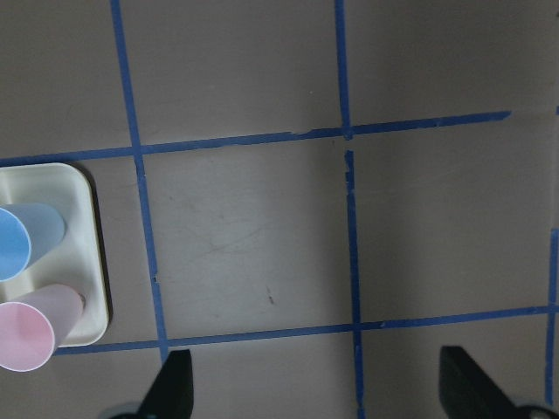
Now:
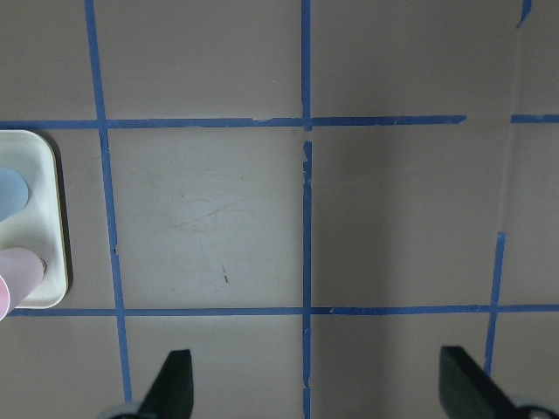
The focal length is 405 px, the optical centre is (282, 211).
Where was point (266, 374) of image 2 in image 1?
[320, 396]
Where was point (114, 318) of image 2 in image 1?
[157, 349]
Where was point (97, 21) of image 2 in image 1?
[126, 46]
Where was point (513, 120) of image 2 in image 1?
[558, 112]
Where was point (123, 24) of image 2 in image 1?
[153, 46]
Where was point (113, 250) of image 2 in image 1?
[154, 279]
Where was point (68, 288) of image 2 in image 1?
[109, 322]
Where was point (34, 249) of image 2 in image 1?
[72, 284]
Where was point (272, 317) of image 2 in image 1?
[322, 336]
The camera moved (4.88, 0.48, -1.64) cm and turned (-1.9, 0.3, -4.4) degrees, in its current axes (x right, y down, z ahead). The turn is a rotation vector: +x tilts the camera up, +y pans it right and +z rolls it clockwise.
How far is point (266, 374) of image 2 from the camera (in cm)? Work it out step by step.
In image 1: (320, 396)
Lens distortion: small
Without the rotation = (320, 396) rotated by (1.9, -0.3, 4.4) degrees = (304, 382)
Parallax in x = 304 - 266 = 38 px
Pixels from centre = 304 - 282 = 22 px
Depth = (focal length * move right - pixels from centre * move ahead) / parallax = (405 * 4.88 - 22 * (-1.64)) / 38 = (1976.4 - (-36.08)) / 38 = 2012.48 / 38 = 53.0 cm
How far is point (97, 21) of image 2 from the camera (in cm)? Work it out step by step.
In image 1: (126, 46)
Lens distortion: small
Without the rotation = (126, 46) rotated by (1.9, -0.3, 4.4) degrees = (135, 18)
Parallax in x = 135 - 97 = 38 px
Pixels from centre = 135 - 282 = -147 px
Depth = (focal length * move right - pixels from centre * move ahead) / parallax = (405 * 4.88 - (-147) * (-1.64)) / 38 = (1976.4 - 241.08) / 38 = 1735.32 / 38 = 45.7 cm
